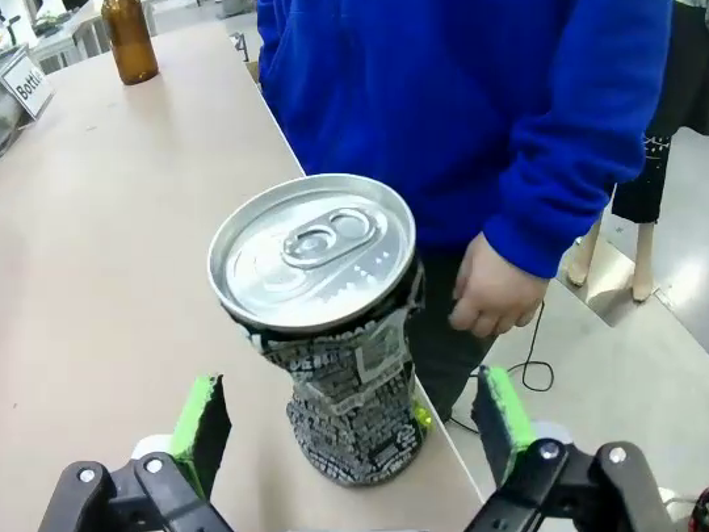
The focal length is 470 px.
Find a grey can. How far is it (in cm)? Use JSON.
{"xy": [331, 329], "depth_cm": 9.8}
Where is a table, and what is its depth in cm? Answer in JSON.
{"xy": [93, 250], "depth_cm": 30.5}
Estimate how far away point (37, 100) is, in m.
0.54
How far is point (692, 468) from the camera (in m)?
0.88
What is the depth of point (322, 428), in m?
0.15
